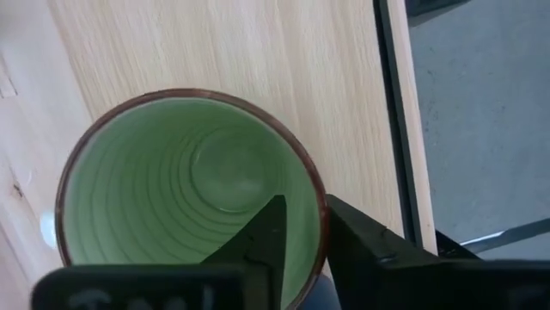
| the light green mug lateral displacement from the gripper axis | Left 0.066 m. |
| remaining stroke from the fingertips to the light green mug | 0.031 m. |
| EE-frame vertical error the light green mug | Down 0.023 m. |
